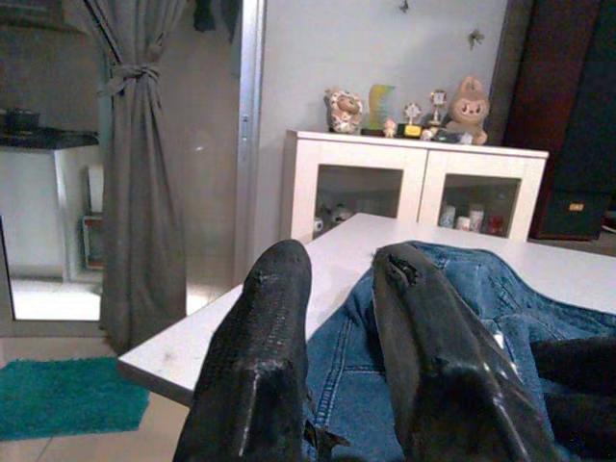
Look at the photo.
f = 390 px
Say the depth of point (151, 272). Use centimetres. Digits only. 133.3
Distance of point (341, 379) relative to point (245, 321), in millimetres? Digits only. 251
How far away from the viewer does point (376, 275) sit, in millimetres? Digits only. 93
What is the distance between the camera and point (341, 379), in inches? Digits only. 11.7
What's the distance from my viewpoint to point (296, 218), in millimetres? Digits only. 1079
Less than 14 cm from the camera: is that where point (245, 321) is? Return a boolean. true
